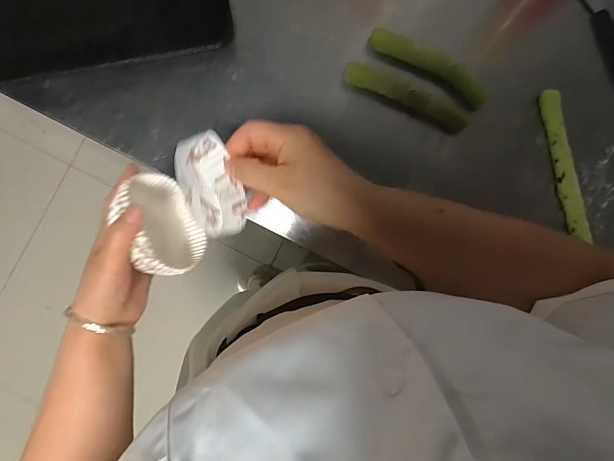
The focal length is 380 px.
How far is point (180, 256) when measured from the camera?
1.386 feet

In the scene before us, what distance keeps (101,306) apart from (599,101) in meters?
0.790

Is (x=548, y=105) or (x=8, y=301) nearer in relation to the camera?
(x=548, y=105)

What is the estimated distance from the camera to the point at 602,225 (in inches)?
25.85

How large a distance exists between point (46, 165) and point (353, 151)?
1382mm

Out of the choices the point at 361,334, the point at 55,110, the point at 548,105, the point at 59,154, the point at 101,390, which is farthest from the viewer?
the point at 59,154

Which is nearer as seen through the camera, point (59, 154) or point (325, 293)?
point (325, 293)

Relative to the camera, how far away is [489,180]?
623 mm

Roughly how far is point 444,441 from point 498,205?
0.547 meters

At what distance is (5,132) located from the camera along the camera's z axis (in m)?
1.393

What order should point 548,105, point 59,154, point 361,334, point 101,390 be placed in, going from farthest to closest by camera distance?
1. point 59,154
2. point 548,105
3. point 101,390
4. point 361,334

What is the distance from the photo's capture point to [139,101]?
558 millimetres

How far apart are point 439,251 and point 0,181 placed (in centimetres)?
177.6

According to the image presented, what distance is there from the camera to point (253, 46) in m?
0.578

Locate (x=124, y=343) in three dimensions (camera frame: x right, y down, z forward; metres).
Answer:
(-0.178, 0.110, 0.362)

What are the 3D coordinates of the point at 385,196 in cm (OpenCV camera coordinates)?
(6.0, -2.6, 29.6)

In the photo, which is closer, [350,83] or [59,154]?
[350,83]

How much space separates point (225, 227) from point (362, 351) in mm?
178

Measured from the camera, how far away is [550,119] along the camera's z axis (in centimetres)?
62.0

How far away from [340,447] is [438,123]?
53.0cm

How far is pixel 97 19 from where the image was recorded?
0.532 m

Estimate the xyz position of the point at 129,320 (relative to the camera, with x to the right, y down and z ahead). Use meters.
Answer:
(-0.175, 0.089, 0.367)

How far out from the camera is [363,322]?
234 mm
